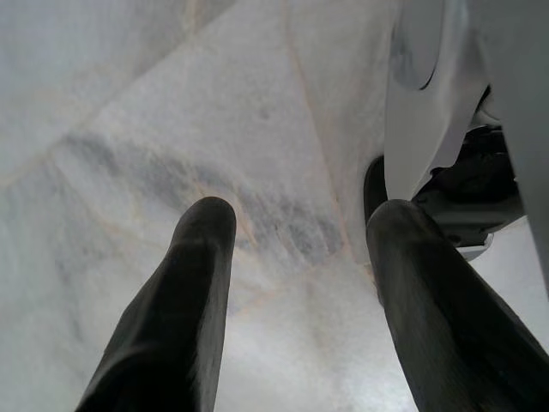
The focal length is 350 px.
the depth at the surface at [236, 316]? about 47.4 centimetres
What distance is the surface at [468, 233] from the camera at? about 23.4 centimetres
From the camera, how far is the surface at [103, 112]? about 46.1 centimetres
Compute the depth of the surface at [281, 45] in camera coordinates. about 42.7 centimetres
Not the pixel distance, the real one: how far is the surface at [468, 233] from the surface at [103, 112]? about 44.9 centimetres
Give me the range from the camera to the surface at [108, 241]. about 47.9 centimetres
